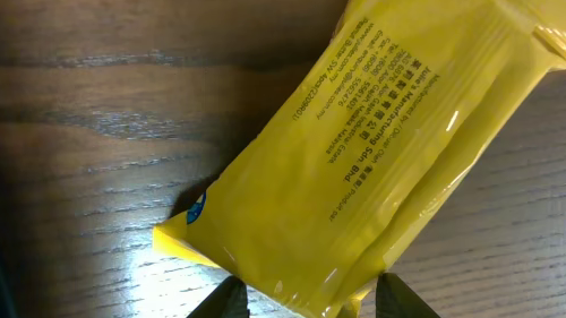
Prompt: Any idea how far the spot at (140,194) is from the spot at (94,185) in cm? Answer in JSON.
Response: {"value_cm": 1.3}

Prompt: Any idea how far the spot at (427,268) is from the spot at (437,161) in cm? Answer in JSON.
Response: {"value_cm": 4.8}

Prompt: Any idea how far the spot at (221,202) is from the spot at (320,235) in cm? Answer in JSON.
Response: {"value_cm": 2.7}

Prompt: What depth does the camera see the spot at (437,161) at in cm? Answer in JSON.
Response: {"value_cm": 8.8}

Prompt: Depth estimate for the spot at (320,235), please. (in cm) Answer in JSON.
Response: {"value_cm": 9.1}

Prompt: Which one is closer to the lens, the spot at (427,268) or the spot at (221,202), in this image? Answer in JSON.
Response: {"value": "spot at (221,202)"}

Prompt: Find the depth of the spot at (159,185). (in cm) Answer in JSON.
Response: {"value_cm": 11.0}

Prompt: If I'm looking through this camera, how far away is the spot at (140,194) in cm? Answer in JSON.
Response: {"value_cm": 10.9}

